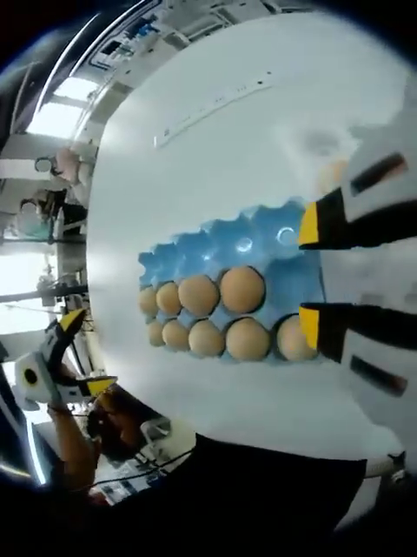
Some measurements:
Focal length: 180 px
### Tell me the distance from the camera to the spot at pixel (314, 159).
0.127 m, roughly.

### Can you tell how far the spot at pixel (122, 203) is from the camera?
The spot at pixel (122, 203) sits about 0.255 m away.

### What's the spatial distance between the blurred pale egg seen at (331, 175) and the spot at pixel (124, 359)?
I get 0.396 m.

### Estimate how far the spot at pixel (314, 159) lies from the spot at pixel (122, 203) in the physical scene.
Close to 0.276 m.

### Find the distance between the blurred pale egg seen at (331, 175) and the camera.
The blurred pale egg seen at (331, 175) sits about 0.121 m away.

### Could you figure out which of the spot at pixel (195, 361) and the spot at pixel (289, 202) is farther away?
The more distant is the spot at pixel (195, 361).

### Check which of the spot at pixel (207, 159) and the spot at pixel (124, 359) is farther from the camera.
Looks like the spot at pixel (124, 359).

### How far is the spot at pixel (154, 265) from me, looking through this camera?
About 0.191 m.

